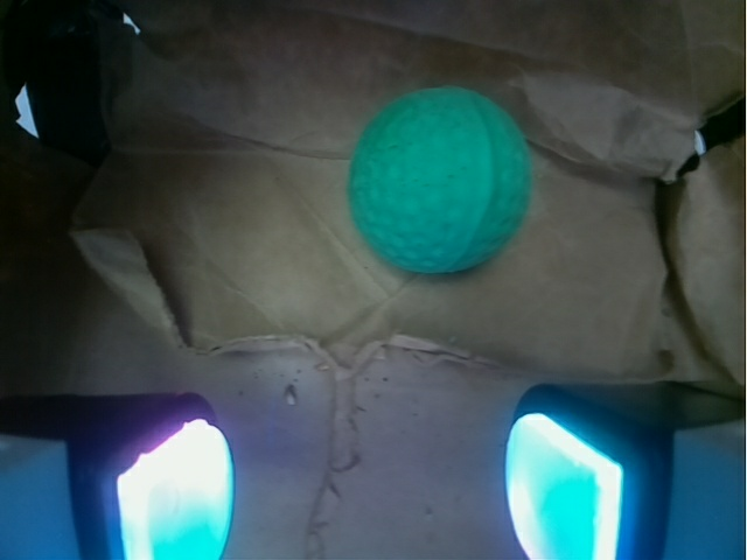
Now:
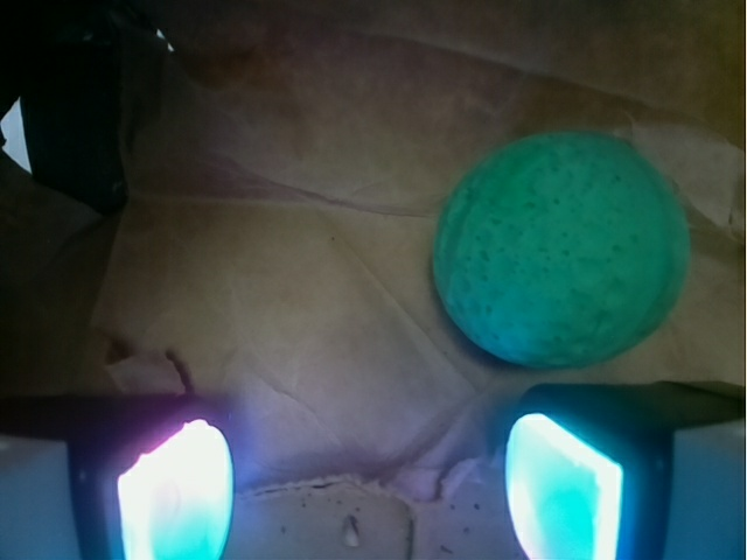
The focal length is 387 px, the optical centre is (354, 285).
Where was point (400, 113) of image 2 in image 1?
[326, 73]
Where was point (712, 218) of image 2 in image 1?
[597, 152]
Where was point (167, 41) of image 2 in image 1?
[134, 25]
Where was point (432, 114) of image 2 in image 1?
[353, 73]
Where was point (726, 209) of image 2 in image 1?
[607, 144]
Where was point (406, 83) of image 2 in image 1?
[328, 48]
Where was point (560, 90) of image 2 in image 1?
[457, 48]
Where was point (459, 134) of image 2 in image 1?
[377, 88]
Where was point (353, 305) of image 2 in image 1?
[292, 229]
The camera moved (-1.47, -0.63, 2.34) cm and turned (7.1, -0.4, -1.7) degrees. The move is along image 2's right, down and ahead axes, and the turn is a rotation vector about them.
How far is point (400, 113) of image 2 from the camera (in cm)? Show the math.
Same point in image 1: (326, 73)
Lens distortion: small
With the camera's turn undone = (326, 73) rotated by (-7.1, 0.4, 1.7) degrees = (335, 131)
Parallax in x = 335 - 400 = -65 px
Pixels from centre = 335 - 354 = -19 px
Depth = (focal length * move right - pixels from centre * move ahead) / parallax = (387 * (-1.47) - (-19) * 2.34) / (-65) = (-568.89 - (-44.46)) / (-65) = -524.43 / (-65) = 8.1 cm
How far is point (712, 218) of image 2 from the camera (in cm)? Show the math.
Same point in image 1: (597, 152)
Lens distortion: too large to triangulate
Depth ~ 8.2 cm
